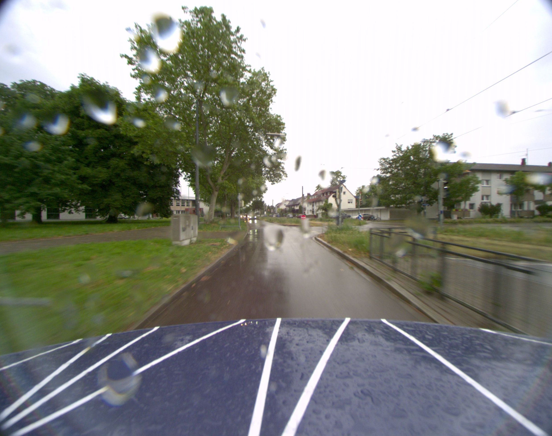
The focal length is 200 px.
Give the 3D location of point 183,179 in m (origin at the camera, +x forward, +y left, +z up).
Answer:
(22.02, 9.93, 4.11)

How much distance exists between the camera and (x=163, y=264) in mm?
5799

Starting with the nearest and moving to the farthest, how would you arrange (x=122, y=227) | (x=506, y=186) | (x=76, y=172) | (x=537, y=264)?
(x=537, y=264)
(x=122, y=227)
(x=76, y=172)
(x=506, y=186)

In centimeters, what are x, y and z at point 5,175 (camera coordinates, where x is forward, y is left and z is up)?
(1238, 1611, 255)

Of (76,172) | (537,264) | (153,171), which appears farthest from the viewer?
(153,171)

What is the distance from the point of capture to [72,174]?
50.5 ft

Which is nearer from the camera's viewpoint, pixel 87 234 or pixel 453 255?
pixel 453 255

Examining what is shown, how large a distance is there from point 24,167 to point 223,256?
46.0 feet

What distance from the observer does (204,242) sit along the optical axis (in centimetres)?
1089

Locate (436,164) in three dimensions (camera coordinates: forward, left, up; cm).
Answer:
(2893, -2307, 772)

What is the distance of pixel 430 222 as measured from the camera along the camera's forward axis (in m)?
30.2

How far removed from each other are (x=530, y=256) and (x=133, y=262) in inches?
498

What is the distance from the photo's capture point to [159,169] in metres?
24.9

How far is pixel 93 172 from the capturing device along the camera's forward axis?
1802 cm

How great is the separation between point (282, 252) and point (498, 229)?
1186cm

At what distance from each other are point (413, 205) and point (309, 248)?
3092 centimetres

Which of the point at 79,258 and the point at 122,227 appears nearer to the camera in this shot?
the point at 79,258

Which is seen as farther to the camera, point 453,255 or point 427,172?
point 427,172

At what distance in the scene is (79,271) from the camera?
4.92 metres

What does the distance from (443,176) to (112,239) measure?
38.7 meters

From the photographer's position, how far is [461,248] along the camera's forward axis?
8.66 m

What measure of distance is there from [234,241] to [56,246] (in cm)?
734

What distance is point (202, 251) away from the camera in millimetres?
8398
